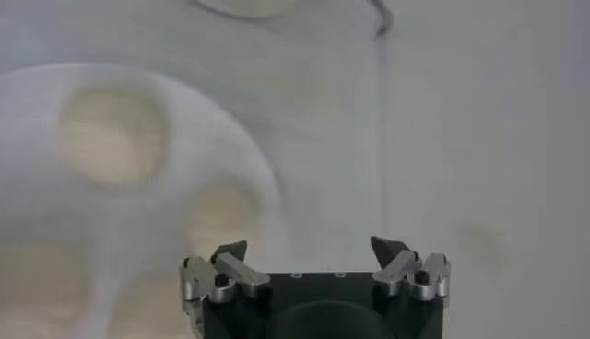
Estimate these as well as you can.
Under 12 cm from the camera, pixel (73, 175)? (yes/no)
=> No.
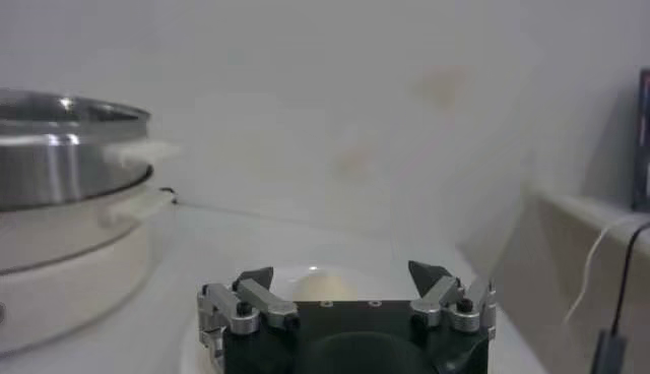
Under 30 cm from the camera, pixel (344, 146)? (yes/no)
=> No.
